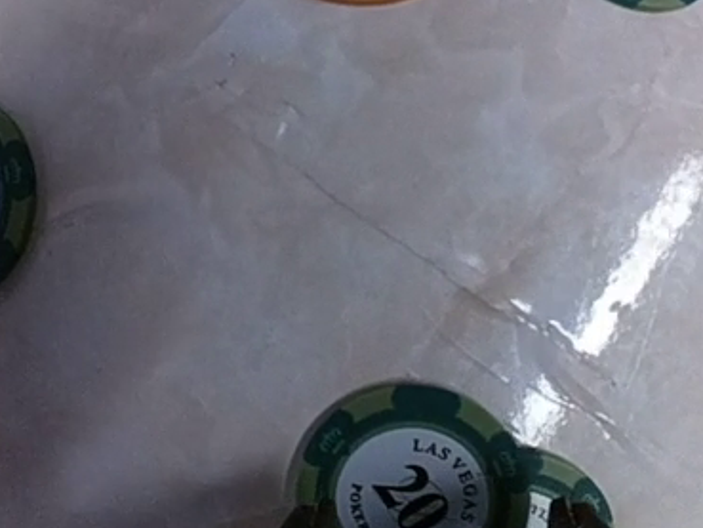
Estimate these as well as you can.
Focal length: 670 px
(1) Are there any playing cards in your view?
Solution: No, there are no playing cards in view.
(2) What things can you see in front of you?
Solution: Green poker chips, the edge of an orange round object, and a shiny greyish surface.
(3) What distance is there between the spot at pixel x=0, y=8 and the green chip at pixel x=412, y=500, in mm?
Solution: Around 121 mm.
(4) Given 200 mm, is the green chip at pixel x=412, y=500 nearer the camera than that? Yes or no?
Solution: Yes.
(5) What's the distance from my viewpoint to the spot at pixel x=103, y=488, in mm?
Solution: Around 115 mm.
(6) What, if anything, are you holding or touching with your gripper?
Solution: The dark tips at the bottom edge are right by the green poker chips, but it's not clear whether they are touching or gripping them.
